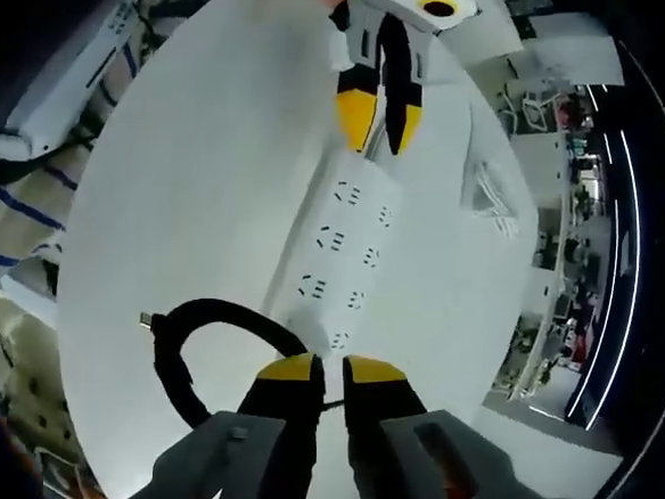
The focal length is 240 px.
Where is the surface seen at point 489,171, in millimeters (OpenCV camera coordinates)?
(298, -150, 374)

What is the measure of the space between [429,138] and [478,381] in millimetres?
760

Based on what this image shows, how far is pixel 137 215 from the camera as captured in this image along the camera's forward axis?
0.146 metres

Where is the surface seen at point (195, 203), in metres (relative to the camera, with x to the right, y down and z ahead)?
(-0.112, -0.038, 0.173)

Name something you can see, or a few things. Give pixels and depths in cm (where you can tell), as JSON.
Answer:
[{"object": "cable", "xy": [175, 356]}, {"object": "strip", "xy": [339, 243], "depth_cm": 23.2}]

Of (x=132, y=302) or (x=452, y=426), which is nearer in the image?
(x=452, y=426)

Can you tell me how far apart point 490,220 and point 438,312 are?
251 mm

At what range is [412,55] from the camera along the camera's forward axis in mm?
142

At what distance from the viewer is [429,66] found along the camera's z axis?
0.305 meters

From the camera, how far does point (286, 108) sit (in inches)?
7.90

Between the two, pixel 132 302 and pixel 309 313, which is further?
pixel 309 313

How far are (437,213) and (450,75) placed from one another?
0.294 meters

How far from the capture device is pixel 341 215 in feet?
0.762

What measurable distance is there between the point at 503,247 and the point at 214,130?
664mm

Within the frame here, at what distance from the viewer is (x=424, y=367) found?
0.386m

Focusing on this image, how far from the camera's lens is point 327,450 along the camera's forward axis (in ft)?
0.953

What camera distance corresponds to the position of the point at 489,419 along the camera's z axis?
181.2 centimetres

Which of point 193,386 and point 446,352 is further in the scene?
point 446,352
